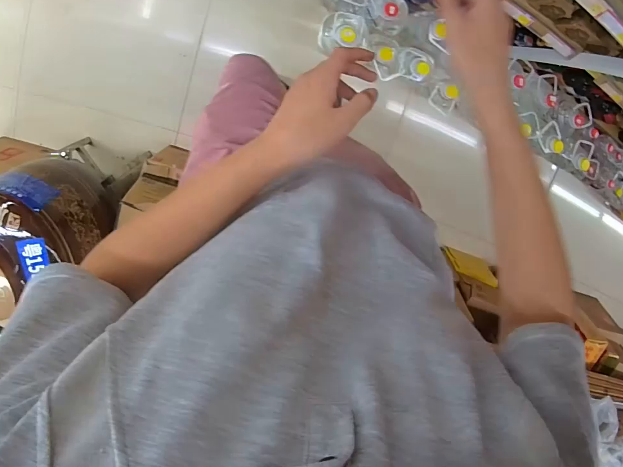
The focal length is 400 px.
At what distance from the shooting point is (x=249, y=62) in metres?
0.785

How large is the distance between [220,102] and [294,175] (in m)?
0.341

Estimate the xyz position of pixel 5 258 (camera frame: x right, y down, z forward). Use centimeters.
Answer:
(-72.9, 7.1, 75.4)

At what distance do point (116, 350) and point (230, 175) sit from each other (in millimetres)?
203

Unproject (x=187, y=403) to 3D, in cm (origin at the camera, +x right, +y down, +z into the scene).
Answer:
(-6.3, 9.5, 19.7)

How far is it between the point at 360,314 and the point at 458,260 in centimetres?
143.7

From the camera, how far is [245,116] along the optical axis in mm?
682

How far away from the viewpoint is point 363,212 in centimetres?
42.4

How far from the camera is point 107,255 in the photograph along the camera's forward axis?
1.127 feet

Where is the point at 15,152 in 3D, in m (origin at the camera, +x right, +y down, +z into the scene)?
(-1.298, -0.364, 1.390)

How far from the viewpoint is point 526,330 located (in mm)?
347

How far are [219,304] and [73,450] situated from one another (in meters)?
0.138

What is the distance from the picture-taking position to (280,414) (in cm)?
21.1

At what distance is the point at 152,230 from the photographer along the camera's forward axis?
35.7 cm

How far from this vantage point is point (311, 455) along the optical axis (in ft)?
0.642

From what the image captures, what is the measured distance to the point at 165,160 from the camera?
1.359 meters
